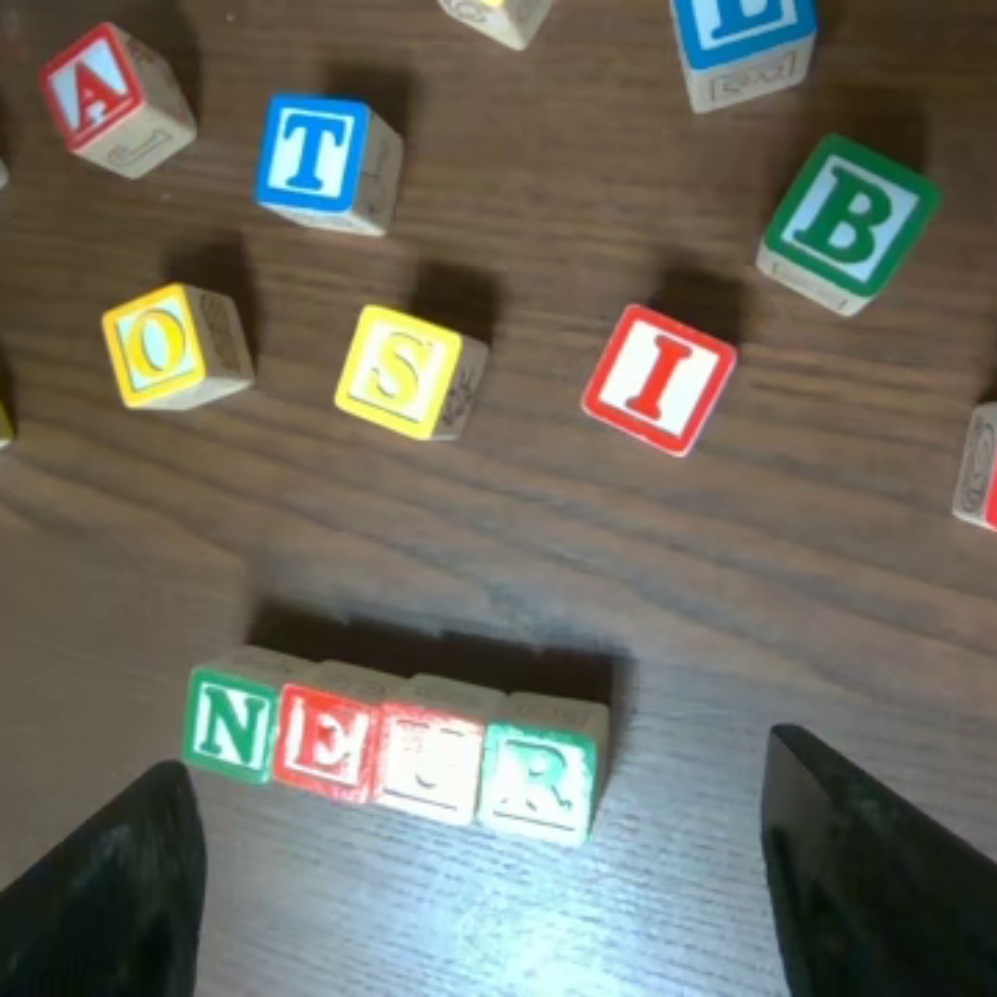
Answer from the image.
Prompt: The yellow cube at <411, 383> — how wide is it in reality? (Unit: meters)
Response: About 0.038 m across.

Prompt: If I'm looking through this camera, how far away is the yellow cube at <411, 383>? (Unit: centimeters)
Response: I'd estimate 24.3 cm.

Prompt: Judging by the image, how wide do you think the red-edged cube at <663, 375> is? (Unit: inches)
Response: Somewhere near 1.2 in.

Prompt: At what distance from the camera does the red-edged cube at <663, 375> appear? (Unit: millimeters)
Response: The depth is 223 mm.

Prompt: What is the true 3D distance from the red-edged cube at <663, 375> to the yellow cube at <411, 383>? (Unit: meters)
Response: Roughly 0.066 m in a straight line.

